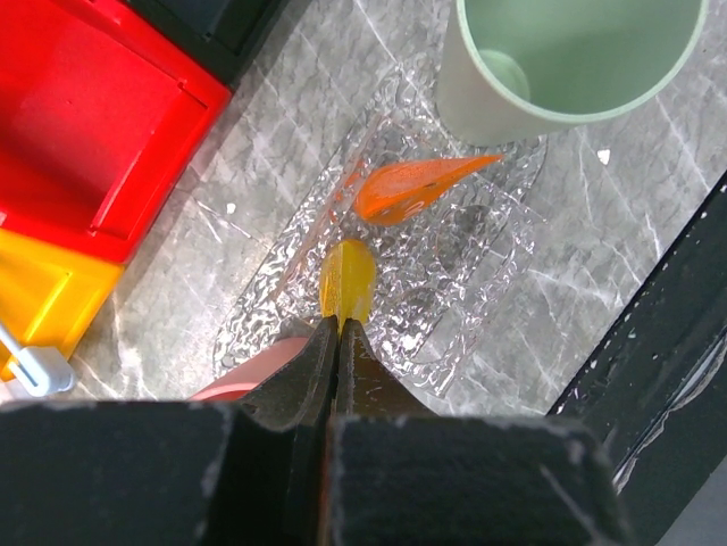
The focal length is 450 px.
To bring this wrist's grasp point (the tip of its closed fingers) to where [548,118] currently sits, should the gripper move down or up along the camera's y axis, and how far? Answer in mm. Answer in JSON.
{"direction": "up", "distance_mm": 73}

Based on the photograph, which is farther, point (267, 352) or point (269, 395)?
point (267, 352)

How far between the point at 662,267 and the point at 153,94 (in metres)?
0.35

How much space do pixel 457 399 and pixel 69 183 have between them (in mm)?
292

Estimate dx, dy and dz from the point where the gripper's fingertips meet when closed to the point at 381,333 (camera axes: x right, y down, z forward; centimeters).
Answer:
(1.8, 2.0, 14.1)

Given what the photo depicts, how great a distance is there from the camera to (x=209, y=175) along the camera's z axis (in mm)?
285

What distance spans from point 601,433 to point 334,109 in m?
0.28

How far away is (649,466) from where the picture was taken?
0.30m

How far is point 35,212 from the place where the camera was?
0.23m

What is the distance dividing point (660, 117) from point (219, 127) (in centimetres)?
28.3

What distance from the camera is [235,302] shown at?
294 mm

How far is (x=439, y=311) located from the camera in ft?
0.96

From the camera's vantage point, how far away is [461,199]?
28.3 cm

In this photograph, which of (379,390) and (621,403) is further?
(621,403)

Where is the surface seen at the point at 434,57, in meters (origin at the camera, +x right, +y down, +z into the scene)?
(0.046, -0.137, 0.278)

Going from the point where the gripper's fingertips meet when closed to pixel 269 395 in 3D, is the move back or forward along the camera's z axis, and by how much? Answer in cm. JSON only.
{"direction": "back", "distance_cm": 6.6}

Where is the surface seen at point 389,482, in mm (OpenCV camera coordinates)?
(2, 14, 31)

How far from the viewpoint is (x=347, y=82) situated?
0.918ft

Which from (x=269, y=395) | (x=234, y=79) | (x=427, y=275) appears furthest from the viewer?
(x=427, y=275)

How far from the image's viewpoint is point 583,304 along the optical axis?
0.30 meters

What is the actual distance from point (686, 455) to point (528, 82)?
0.27 meters

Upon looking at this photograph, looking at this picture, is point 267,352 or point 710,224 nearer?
point 267,352

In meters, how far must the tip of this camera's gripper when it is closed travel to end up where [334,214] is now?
0.15

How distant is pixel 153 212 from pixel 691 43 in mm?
266

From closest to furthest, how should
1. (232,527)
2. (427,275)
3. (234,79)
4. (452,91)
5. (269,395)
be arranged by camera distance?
(232,527) < (269,395) < (452,91) < (234,79) < (427,275)

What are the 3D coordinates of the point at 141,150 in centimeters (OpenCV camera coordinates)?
(-11.9, -6.8, 23.8)

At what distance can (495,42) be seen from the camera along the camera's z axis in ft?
0.87
